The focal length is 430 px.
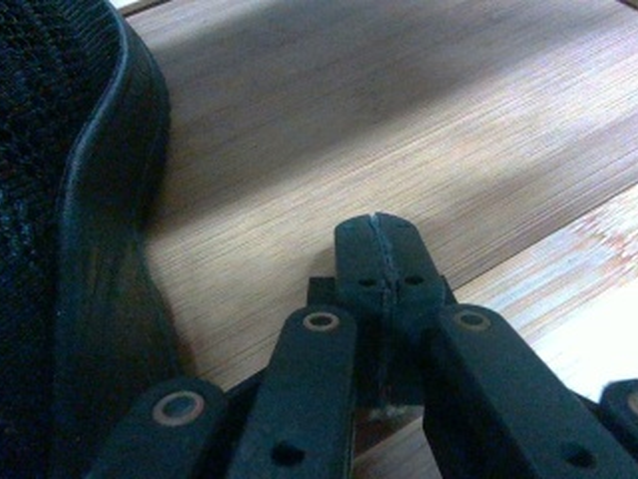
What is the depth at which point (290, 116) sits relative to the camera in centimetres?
15.7

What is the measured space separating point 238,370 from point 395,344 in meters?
0.04

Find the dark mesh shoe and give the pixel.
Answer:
[6, 240]

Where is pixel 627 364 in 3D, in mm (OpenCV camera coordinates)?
(68, 28, 93)

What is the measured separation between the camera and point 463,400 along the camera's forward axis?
0.203 ft

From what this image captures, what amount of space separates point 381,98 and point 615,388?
0.400 ft

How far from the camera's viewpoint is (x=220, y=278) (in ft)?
0.41

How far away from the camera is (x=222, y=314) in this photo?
4.47 inches

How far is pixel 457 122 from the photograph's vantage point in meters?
0.14

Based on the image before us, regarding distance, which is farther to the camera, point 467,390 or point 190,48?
point 190,48

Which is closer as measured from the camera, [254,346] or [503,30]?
[254,346]

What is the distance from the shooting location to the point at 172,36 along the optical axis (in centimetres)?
19.2

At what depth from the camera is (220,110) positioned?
163 mm

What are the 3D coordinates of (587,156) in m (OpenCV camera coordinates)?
(0.081, -0.025, 0.127)

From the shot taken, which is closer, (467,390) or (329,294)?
(467,390)

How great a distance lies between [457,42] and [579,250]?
0.10 m

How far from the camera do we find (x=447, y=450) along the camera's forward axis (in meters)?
0.07

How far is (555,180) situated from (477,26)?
0.08 meters
